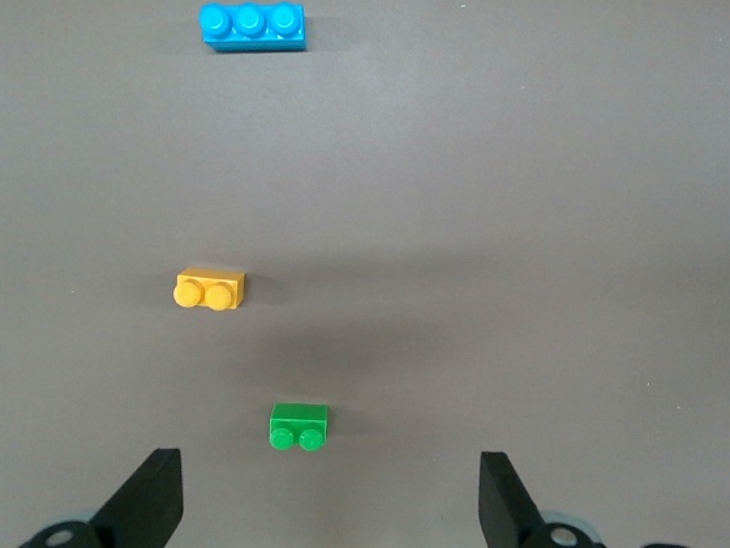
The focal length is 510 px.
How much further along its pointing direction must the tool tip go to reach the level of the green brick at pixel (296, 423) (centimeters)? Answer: Approx. 38.6 cm.
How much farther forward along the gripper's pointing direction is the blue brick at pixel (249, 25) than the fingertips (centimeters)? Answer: Around 31.8 cm to go.
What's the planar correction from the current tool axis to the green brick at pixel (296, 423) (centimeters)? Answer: The gripper should go 6.7 cm left and 14.0 cm down.
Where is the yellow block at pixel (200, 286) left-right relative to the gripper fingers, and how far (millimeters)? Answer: Estimate: 160 mm left.
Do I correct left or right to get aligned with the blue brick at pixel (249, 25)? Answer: Left.
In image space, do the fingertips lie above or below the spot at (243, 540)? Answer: In the picture, the fingertips are above the spot at (243, 540).
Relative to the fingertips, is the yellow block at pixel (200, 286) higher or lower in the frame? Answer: The yellow block at pixel (200, 286) is higher in the frame.
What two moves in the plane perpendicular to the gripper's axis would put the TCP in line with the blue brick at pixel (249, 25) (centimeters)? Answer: The sideways and vertical offset from the gripper's axis to the blue brick at pixel (249, 25) is 9.6 cm left and 26.0 cm up.
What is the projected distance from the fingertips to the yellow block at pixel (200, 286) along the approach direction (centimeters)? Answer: 35.7 cm forward.
